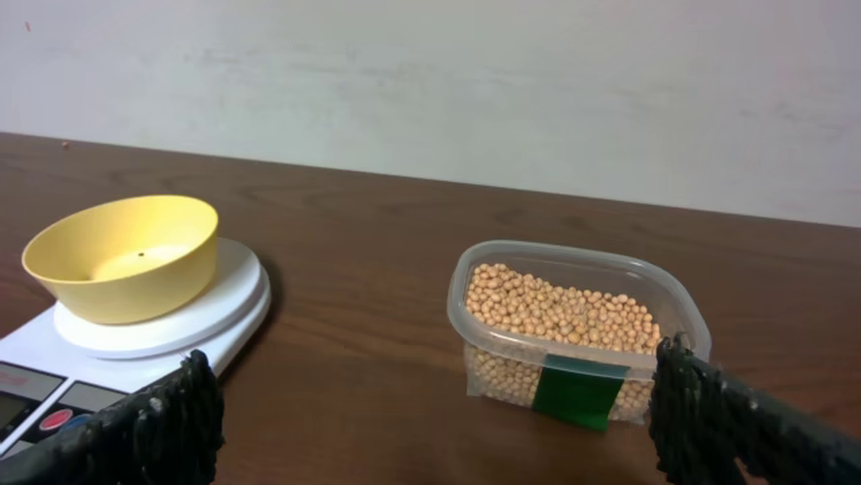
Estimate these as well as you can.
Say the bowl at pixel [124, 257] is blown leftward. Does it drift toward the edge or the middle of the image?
The edge
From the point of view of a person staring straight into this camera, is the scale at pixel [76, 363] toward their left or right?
Right
